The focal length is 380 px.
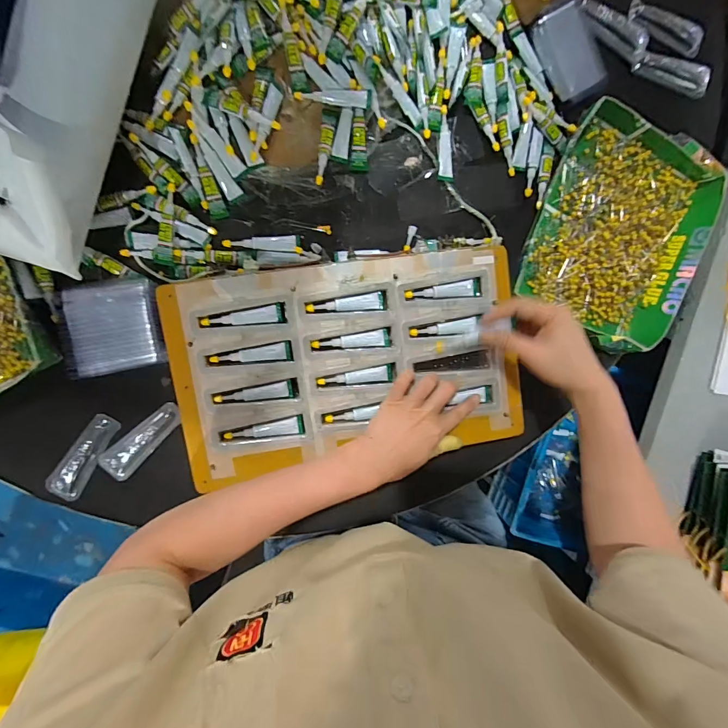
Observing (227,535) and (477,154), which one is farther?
(477,154)

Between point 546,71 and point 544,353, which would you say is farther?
point 546,71

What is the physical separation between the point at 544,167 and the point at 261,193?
1.128 feet

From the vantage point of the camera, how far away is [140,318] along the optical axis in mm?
408

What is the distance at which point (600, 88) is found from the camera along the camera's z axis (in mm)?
448

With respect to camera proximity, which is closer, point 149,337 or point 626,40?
point 149,337

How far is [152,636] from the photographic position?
9.01 inches

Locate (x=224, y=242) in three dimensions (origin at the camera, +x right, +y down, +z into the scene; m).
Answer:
(-0.156, -0.137, 0.422)

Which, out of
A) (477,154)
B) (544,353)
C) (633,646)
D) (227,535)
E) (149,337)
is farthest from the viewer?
(477,154)

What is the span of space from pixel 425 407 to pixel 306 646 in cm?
23.8

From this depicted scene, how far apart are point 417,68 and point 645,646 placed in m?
0.541

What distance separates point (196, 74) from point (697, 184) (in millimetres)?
620

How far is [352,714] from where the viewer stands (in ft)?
0.564

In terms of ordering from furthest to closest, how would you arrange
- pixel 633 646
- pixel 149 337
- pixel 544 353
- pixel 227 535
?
pixel 149 337, pixel 544 353, pixel 227 535, pixel 633 646

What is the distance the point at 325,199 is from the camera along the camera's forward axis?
1.434 ft

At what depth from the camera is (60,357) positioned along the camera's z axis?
0.400 m

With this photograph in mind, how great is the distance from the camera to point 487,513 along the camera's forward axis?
1.710 feet

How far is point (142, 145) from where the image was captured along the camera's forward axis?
39.2 cm

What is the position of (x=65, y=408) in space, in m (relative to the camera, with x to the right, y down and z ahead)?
(-0.332, 0.050, 0.417)

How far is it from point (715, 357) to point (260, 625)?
0.641 meters

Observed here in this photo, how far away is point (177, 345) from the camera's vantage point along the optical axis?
397 millimetres

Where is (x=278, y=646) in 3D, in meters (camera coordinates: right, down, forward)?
(-0.046, 0.153, 0.204)

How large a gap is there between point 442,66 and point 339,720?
578 millimetres
